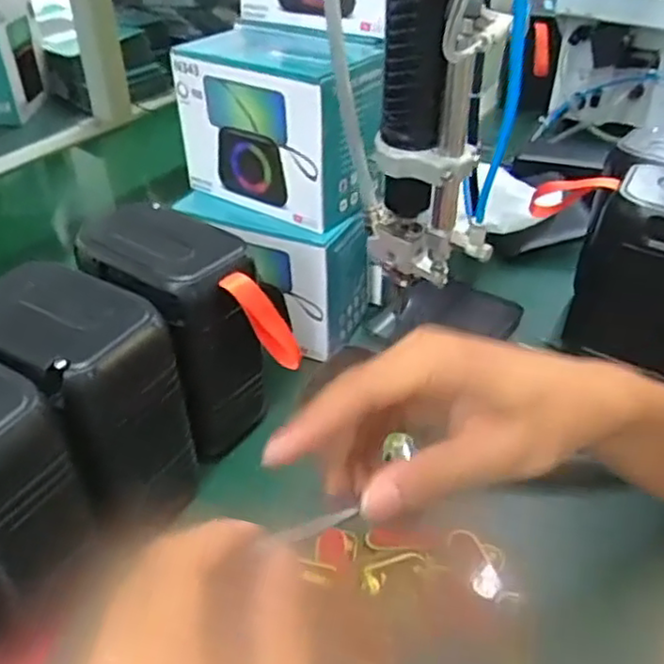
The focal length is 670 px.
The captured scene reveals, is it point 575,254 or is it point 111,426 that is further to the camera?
point 575,254

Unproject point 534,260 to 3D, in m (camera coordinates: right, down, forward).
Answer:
(0.205, -0.072, 0.679)

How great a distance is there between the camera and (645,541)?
427 mm

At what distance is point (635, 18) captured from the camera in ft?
2.690

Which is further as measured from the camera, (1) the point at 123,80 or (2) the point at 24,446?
(1) the point at 123,80

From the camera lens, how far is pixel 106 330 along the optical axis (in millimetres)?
366

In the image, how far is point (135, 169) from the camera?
1.116 metres

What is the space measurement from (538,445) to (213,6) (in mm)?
1110

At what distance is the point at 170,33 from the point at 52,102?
0.818 ft

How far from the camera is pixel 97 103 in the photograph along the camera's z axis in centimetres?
100.1

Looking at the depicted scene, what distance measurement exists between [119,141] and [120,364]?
2.703 feet

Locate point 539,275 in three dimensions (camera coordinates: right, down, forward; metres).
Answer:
(0.207, -0.057, 0.669)

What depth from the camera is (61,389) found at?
0.343 meters

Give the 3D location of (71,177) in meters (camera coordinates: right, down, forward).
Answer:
(-0.421, -0.251, 1.088)

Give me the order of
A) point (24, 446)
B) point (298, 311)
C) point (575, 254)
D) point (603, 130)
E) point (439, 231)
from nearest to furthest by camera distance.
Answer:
point (24, 446) < point (439, 231) < point (298, 311) < point (575, 254) < point (603, 130)

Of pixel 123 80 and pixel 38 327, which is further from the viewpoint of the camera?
pixel 123 80

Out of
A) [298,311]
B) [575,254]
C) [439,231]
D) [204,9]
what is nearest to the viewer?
[439,231]

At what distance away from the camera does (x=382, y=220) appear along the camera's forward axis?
398 millimetres

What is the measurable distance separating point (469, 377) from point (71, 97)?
38.94 inches

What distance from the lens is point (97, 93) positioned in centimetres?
97.5

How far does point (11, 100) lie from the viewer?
0.988 m

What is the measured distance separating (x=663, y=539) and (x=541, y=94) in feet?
2.473

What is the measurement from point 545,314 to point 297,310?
0.240 m
